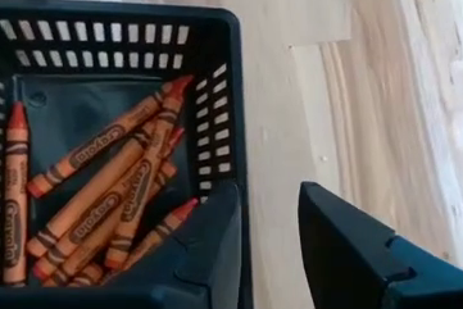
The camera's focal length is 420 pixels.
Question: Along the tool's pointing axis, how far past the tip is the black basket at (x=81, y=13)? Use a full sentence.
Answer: Along the gripper's pointing direction, the black basket at (x=81, y=13) lies ahead of the fingertips by 2.7in.

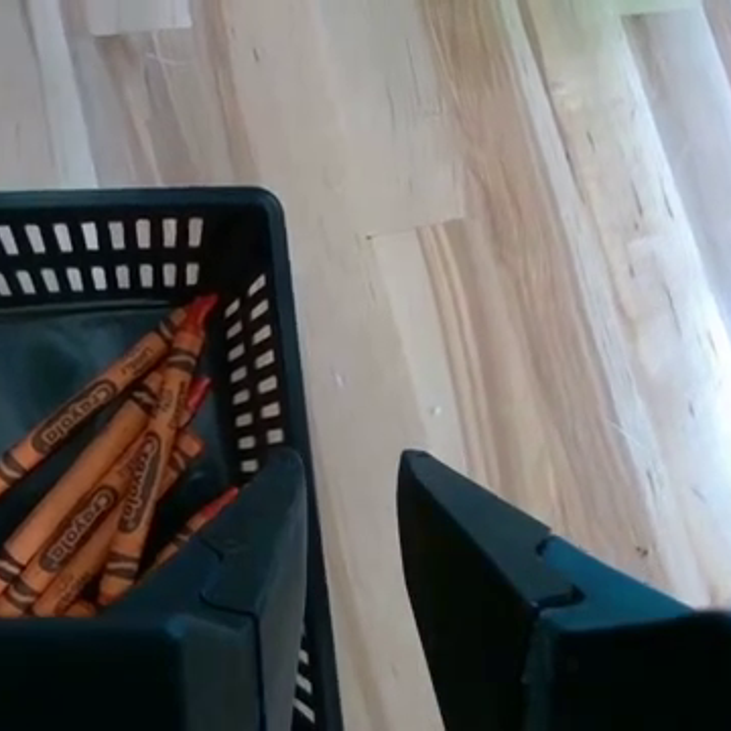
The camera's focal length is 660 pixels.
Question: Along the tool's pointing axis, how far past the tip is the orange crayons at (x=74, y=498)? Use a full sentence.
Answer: Along the gripper's pointing direction, the orange crayons at (x=74, y=498) lies ahead of the fingertips by 2.7in.

